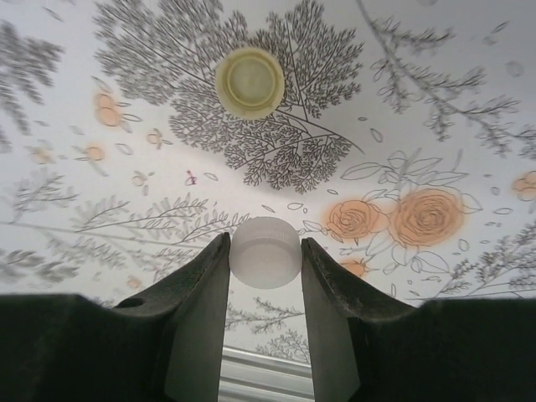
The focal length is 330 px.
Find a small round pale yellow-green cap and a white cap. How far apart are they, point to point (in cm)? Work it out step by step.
Small round pale yellow-green cap: at (249, 79), depth: about 15.2 cm
White cap: at (265, 255), depth: about 13.7 cm
Gap across the image: about 7.9 cm
Depth gap = 15.2 - 13.7 = 1.5 cm
Straight-line distance = sqrt(gap across the image^2 + depth gap^2) = sqrt(7.9^2 + 1.5^2) = 8.0 cm
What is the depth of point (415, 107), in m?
0.154
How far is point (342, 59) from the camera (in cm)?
14.6
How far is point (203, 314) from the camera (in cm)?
8.5
